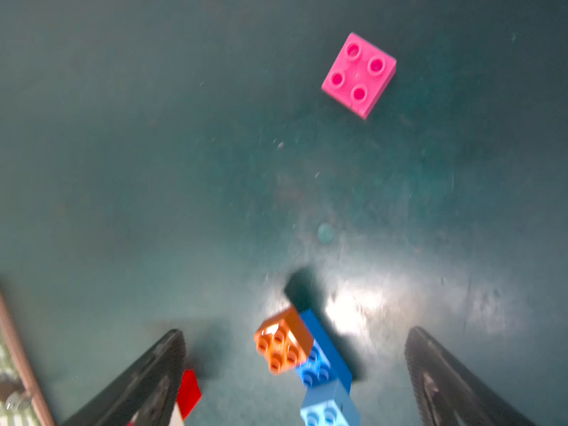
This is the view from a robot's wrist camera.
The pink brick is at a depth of 5.8 in.
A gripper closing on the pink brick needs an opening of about 1.4 in.
